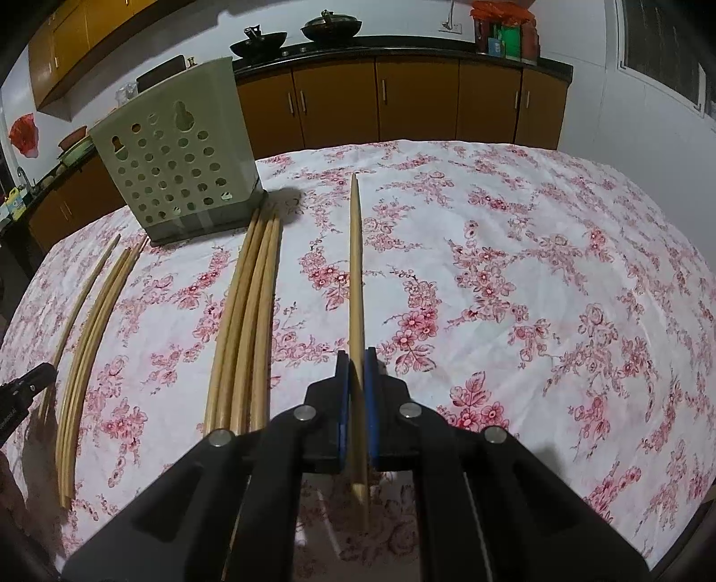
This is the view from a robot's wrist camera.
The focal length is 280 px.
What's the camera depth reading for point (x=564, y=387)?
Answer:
~10.7 cm
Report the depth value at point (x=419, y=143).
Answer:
~32.0 cm
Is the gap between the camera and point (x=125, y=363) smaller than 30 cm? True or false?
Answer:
True
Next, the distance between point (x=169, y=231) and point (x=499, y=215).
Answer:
~30.2 cm
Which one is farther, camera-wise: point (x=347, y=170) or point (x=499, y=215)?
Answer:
Point (x=347, y=170)
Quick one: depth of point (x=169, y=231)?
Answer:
~21.5 cm
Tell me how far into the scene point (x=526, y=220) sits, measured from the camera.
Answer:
~20.1 cm
